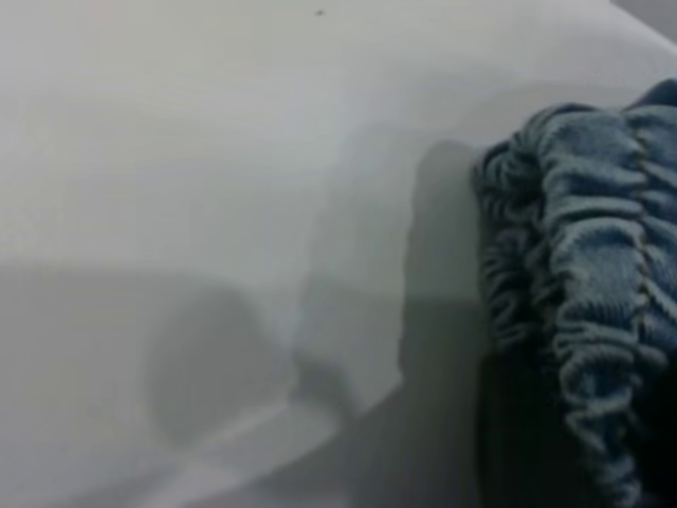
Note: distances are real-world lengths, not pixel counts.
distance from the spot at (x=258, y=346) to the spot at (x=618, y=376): 6.2 cm.
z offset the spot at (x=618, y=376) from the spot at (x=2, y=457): 3.3 cm.
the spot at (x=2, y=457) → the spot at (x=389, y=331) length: 6.3 cm.
